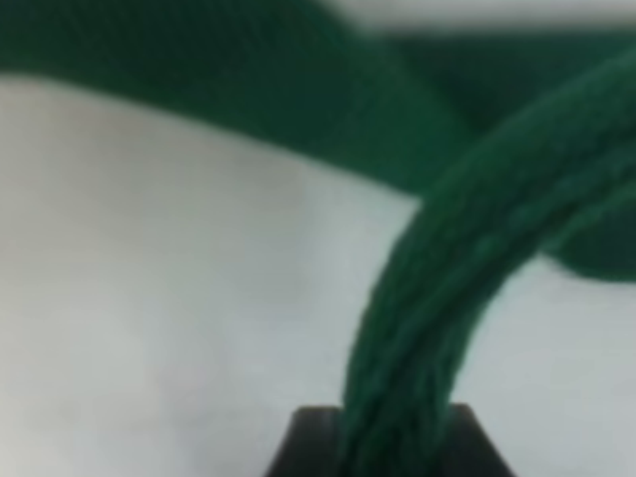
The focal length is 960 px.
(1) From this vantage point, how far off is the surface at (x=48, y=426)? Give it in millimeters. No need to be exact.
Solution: 175 mm
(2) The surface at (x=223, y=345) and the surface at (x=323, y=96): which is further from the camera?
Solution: the surface at (x=223, y=345)
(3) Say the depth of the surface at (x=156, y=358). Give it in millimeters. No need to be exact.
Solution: 171 mm
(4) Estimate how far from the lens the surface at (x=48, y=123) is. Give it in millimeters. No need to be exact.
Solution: 162 mm
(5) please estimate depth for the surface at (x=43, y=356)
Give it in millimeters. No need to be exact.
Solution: 171 mm
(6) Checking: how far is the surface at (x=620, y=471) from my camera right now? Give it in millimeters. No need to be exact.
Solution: 171 mm
